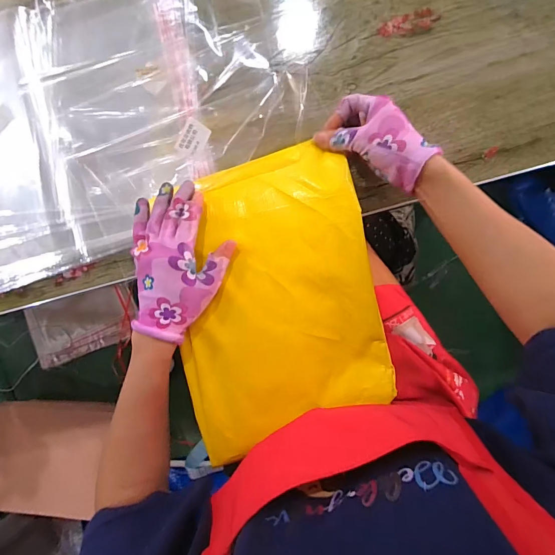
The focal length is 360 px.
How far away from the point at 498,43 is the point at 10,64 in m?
0.655

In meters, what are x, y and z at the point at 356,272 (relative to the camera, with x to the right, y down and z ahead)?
(0.087, -0.006, 0.393)

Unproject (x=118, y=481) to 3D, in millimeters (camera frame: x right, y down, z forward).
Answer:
(-164, 210, 370)

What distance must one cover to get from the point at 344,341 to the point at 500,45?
0.402m

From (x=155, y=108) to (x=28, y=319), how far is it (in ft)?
2.701

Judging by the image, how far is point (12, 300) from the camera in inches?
20.61

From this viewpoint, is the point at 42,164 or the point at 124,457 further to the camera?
the point at 42,164

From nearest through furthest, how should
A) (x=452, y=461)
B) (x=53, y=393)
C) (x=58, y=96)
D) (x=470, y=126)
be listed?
(x=452, y=461), (x=470, y=126), (x=58, y=96), (x=53, y=393)

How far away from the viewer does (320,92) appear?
459 millimetres

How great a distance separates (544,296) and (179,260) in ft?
1.147

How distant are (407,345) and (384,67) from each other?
1.168 feet

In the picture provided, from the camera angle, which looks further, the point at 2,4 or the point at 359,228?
the point at 2,4

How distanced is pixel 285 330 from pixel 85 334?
2.767 feet

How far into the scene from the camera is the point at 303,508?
278mm

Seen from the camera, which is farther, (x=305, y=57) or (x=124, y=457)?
(x=305, y=57)

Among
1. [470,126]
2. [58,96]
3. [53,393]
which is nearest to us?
[470,126]

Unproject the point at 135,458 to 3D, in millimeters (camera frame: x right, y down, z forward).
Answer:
(-148, 189, 374)

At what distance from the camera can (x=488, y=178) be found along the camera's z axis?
0.433 meters

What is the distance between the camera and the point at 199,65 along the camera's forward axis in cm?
48.0

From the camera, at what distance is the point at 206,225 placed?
402 millimetres

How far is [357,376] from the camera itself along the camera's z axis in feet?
1.324

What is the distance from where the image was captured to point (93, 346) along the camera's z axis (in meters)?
1.029

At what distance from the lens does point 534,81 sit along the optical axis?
1.398ft
